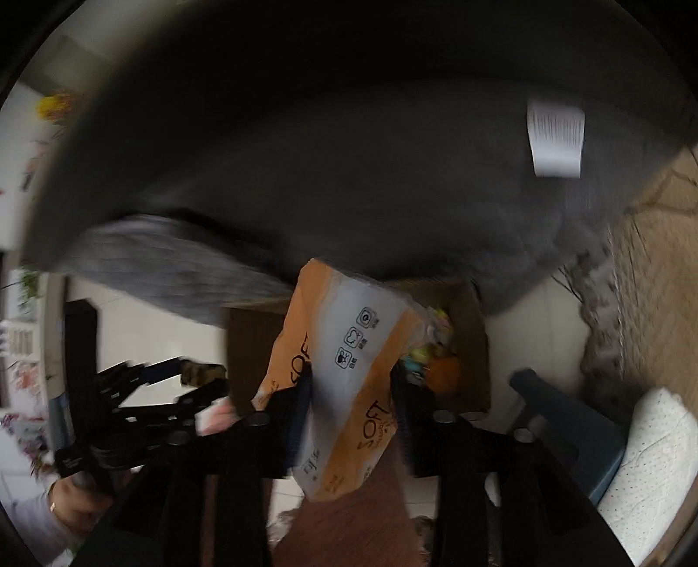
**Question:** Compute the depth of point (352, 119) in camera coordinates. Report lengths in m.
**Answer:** Its depth is about 0.100m.

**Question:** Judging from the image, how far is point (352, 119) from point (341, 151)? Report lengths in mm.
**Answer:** The distance is about 24mm.

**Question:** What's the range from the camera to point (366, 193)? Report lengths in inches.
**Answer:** Depth: 6.7in.

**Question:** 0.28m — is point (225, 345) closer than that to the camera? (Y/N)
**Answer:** N

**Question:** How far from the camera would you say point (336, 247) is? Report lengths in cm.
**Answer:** Looks like 26.5cm.

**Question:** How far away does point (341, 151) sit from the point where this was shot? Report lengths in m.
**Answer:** Roughly 0.123m.

